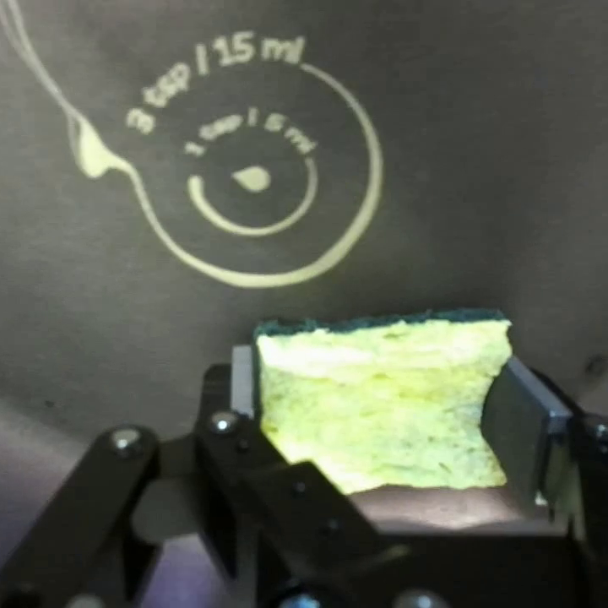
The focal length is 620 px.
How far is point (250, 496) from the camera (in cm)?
9.9
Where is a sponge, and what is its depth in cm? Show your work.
Location: (386, 404)
Edge pixels: (382, 319), (389, 485)
Apparent span = √((389 − 382)² + (485 − 319)²) = 166 px
Physical span ≈ 4.4 cm
Distance = focal length × physical span ÷ apparent span = 620 × 4.4 ÷ 166 = 16.4 cm
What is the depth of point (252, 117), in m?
0.137
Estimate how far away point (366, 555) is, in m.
0.081
